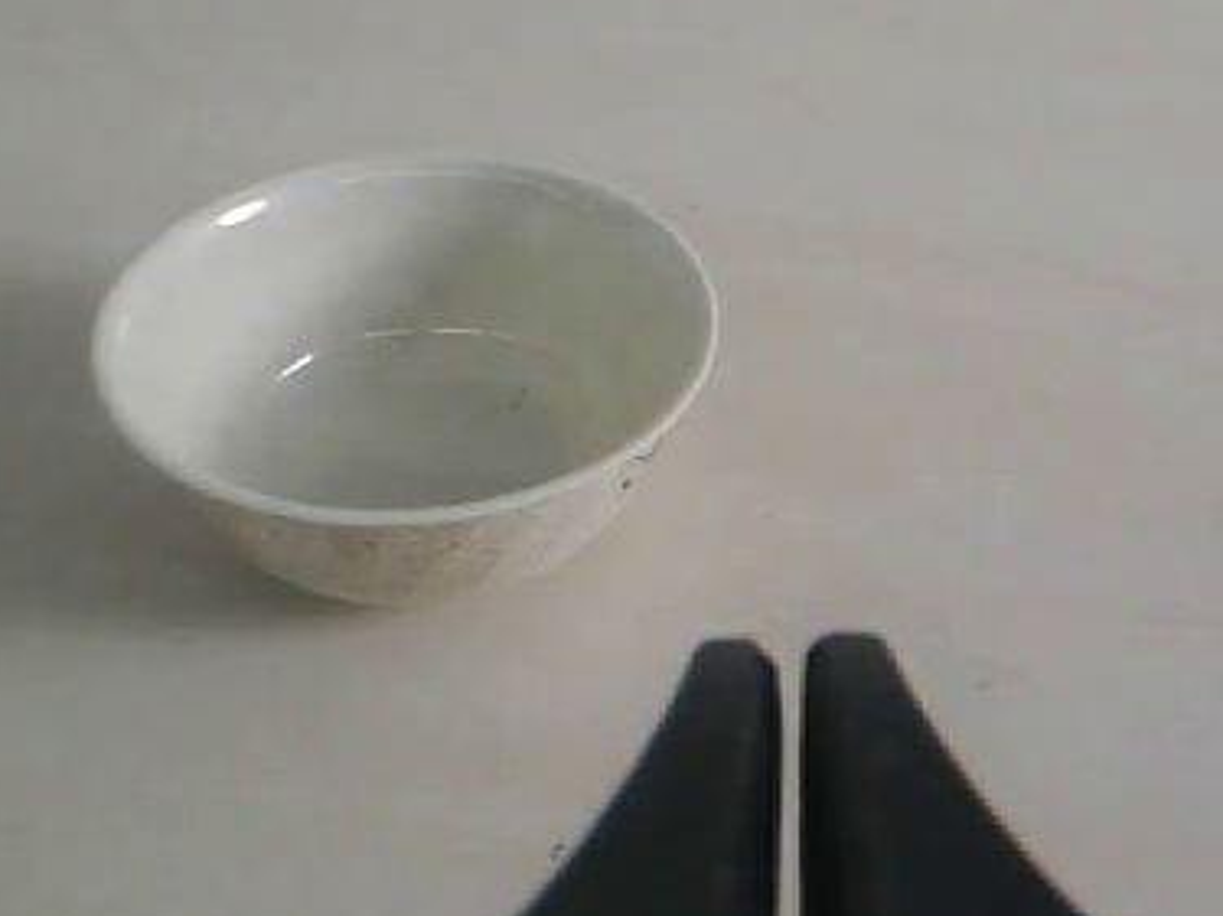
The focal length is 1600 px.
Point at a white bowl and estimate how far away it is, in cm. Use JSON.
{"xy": [409, 373], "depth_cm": 39.9}
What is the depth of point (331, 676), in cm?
33.2
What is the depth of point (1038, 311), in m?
0.461
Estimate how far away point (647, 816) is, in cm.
8.9
